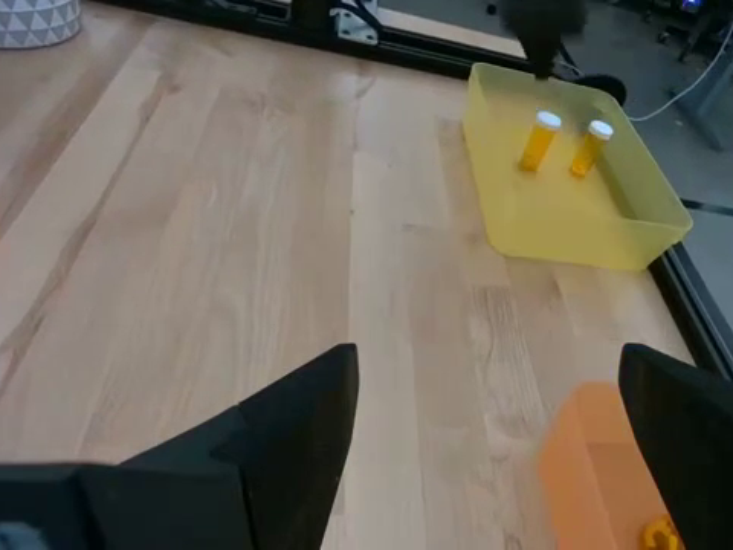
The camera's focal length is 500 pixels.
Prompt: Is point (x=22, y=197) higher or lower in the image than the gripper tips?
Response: higher

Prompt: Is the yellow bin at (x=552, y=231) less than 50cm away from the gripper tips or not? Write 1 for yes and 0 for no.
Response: 1

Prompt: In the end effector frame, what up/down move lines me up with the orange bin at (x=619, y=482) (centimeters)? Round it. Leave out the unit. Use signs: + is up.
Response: -19

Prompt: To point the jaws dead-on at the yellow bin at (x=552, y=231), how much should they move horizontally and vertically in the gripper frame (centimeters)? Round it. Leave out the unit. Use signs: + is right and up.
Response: [9, -6]

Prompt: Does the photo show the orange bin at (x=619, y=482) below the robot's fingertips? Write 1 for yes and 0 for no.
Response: 1

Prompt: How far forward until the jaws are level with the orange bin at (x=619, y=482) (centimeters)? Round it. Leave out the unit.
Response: 17

